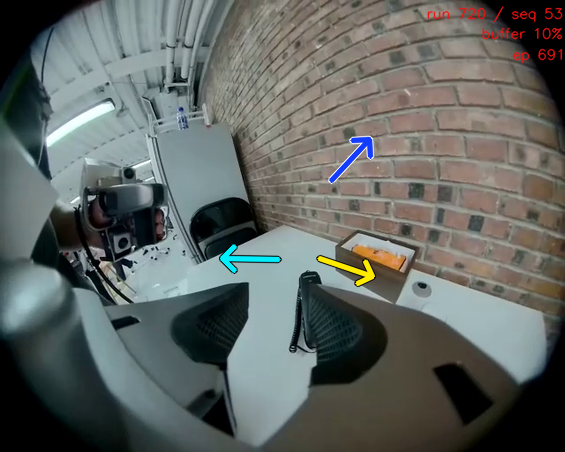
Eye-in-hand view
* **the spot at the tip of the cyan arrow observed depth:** 62.7cm.
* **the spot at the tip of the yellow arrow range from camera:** 28.4cm.
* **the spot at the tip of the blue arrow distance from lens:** 30.3cm.
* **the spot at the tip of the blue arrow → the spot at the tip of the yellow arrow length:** 37.8cm.
